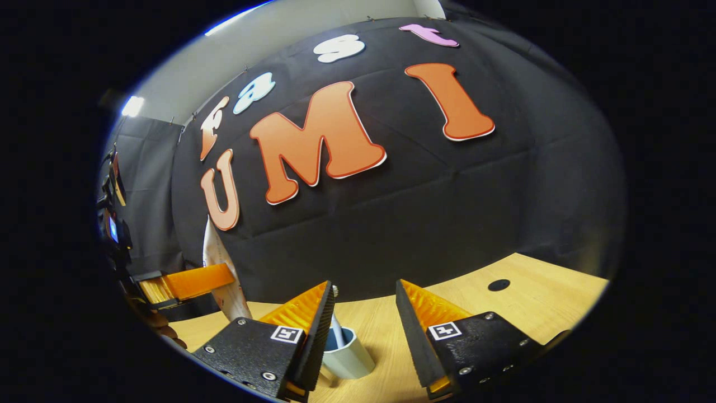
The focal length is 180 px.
Prompt: 20 cm — is the spot at pixel (380,150) closer than that to the camera? Write 1 for yes and 0 for no.
Response: 0

Prompt: What's the distance to the spot at pixel (358,258) from the camera position? Round it.
Response: 45 cm

Prompt: Camera distance of the spot at pixel (337,99)? Round it.
Response: 40 cm

Prompt: The spot at pixel (429,196) — depth? Round it.
Response: 39 cm

Prompt: How much is the distance from the spot at pixel (380,150) to the spot at pixel (337,99)? Round it.
Response: 21 cm

Prompt: Looking at this photo, what's the depth of the spot at pixel (318,164)? Round it.
Response: 43 cm

Prompt: Is the spot at pixel (347,295) more distant from the camera than 30 cm? Write 1 for yes and 0 for no.
Response: 1

Prompt: I'd like the distance from the camera to the spot at pixel (356,131). Round it.
Response: 40 cm

